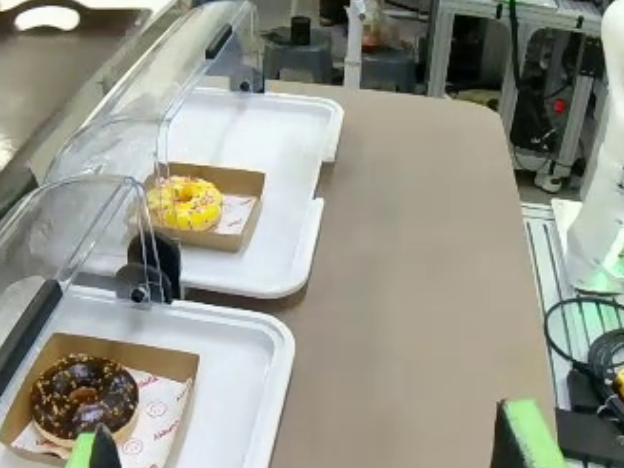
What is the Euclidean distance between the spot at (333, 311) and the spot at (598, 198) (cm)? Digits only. 50.9
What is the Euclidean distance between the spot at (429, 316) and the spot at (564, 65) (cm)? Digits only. 239.4
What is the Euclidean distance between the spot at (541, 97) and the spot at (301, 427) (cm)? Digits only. 252.8
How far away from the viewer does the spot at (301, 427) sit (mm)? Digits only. 580
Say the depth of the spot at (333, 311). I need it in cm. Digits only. 70.0
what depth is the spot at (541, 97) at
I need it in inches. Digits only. 109.7
